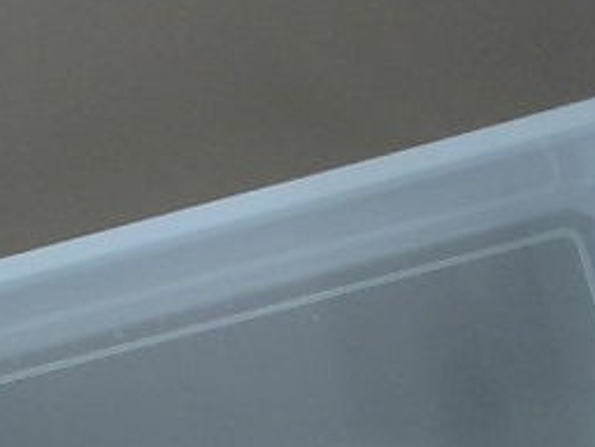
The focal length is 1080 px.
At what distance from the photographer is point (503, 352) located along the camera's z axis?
29.6 cm

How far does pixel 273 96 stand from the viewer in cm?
30.6

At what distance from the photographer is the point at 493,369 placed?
296mm

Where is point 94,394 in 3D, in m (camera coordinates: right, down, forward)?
(-0.056, 0.047, 0.292)

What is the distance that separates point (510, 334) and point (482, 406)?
21mm

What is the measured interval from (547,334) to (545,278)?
0.015m

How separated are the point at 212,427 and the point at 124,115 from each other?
0.091 meters

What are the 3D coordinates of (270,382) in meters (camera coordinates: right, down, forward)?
(-0.007, 0.043, 0.294)

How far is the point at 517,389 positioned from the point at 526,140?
0.346 feet

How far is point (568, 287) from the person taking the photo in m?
0.299

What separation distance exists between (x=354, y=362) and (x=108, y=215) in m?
0.080

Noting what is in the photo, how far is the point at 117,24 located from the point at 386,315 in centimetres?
11.2

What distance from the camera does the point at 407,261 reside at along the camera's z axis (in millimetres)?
298

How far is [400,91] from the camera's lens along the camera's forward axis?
1.008 ft

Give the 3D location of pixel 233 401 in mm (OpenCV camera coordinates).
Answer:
(-17, 49, 293)

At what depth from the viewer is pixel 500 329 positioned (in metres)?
0.297

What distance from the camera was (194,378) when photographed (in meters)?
0.293

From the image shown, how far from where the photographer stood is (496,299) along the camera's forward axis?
298 millimetres
